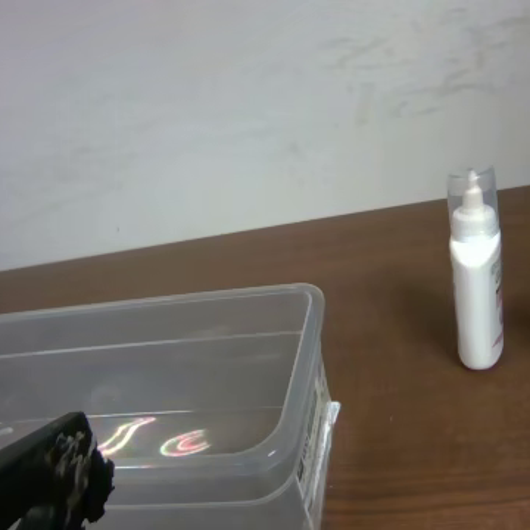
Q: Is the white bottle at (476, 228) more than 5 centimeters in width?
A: No
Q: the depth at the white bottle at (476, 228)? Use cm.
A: 29.2
